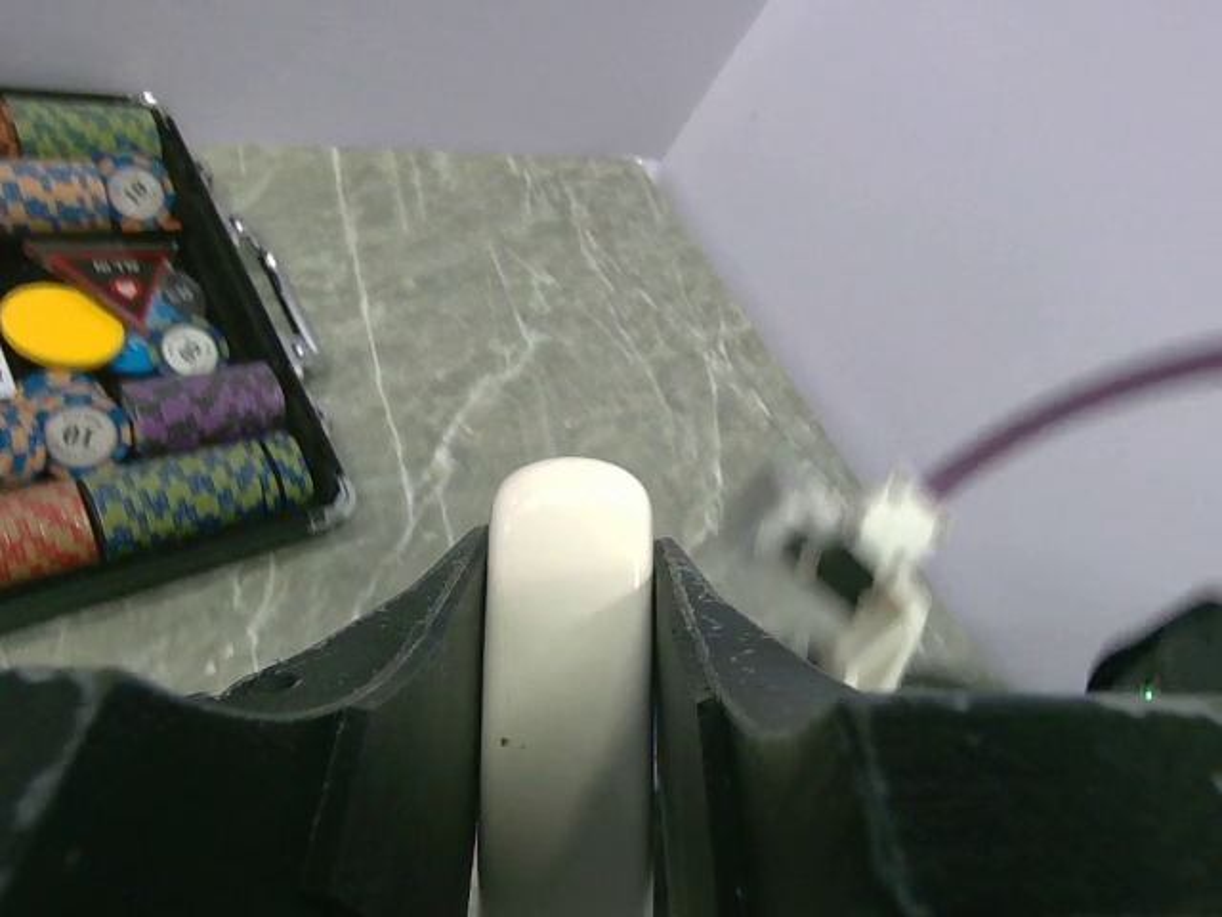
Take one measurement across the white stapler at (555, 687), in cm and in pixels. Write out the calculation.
Real size ≈ 2.6 cm
Edges: (484, 686), (650, 689)
Apparent size = √((650 − 484)² + (689 − 686)²) = 166 px
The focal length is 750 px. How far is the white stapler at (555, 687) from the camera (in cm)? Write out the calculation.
Depth = focal length × real size / apparent size = 750 × 2.6 / 166 = 11.7 cm
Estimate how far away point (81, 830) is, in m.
0.036
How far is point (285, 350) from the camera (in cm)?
41.1
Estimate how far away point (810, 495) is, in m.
0.192
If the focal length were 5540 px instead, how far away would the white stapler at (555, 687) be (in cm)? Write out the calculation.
Depth = focal length × real size / apparent size = 5540 × 2.6 / 166 = 86.8 cm
